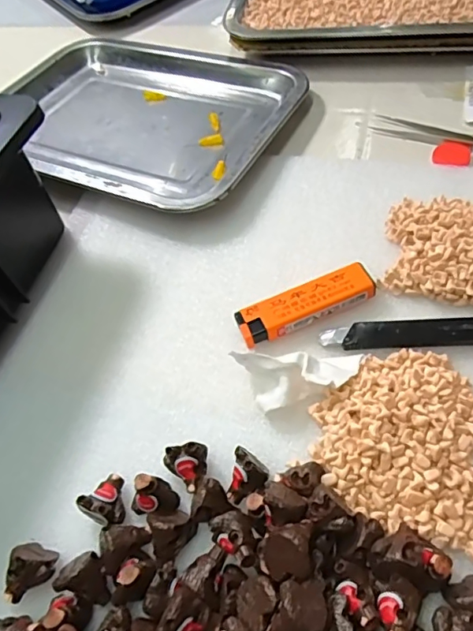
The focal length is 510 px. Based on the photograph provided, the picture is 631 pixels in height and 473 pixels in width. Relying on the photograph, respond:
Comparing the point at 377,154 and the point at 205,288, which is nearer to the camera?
the point at 205,288

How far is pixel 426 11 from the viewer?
40.7 centimetres

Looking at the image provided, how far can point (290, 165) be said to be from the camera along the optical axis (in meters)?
0.369

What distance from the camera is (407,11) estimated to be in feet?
1.340

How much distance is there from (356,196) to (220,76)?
18.5 centimetres

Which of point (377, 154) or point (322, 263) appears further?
point (377, 154)

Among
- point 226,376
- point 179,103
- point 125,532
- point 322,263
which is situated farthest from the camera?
point 179,103

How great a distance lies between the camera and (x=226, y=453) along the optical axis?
257 millimetres

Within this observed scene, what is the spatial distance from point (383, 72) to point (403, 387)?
29.7 cm

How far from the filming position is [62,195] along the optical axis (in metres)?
0.383

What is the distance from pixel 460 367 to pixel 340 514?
0.107 metres

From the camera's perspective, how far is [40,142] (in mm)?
428

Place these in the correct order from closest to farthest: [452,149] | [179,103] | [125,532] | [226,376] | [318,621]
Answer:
1. [318,621]
2. [125,532]
3. [226,376]
4. [452,149]
5. [179,103]

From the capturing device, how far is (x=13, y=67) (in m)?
0.592

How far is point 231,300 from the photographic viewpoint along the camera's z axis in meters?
0.312

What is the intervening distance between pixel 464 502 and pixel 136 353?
18.8 centimetres

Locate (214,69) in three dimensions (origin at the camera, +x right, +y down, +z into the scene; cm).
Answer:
(-1.9, -21.3, 44.6)

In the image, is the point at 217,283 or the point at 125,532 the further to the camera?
the point at 217,283

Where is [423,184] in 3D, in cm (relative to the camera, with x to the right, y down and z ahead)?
(12.7, -8.8, 33.8)

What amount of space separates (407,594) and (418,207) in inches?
8.66

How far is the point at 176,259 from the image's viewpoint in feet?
1.104

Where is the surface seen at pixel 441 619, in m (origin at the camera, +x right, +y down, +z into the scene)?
(0.078, 0.116, 0.189)

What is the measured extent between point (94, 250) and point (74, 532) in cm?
18.3
